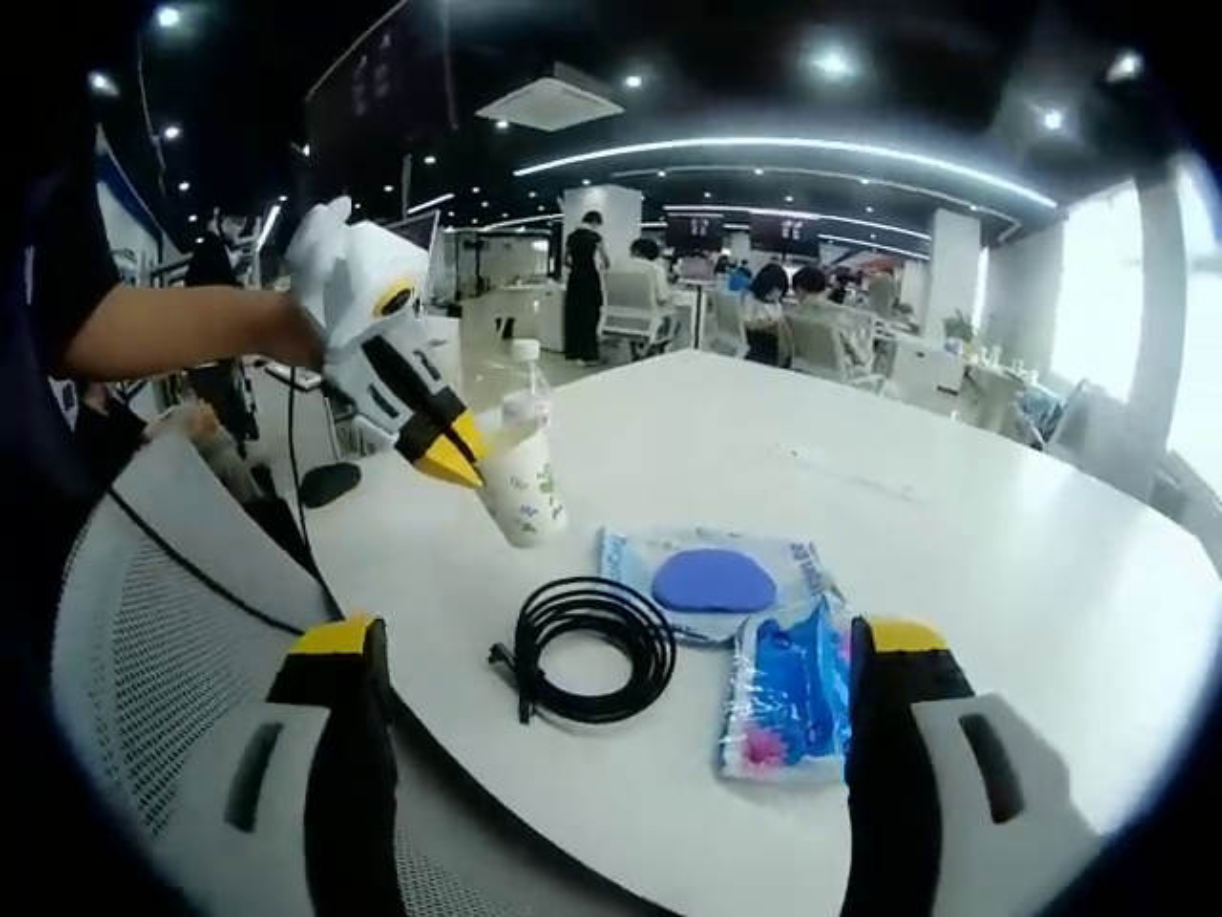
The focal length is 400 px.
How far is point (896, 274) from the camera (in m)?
4.032
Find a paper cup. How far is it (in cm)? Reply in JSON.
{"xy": [520, 495], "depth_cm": 27.8}
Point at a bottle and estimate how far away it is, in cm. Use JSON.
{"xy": [527, 405], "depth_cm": 44.5}
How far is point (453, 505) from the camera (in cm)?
44.8
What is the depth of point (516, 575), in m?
0.351
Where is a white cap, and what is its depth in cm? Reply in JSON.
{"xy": [524, 348], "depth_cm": 43.3}
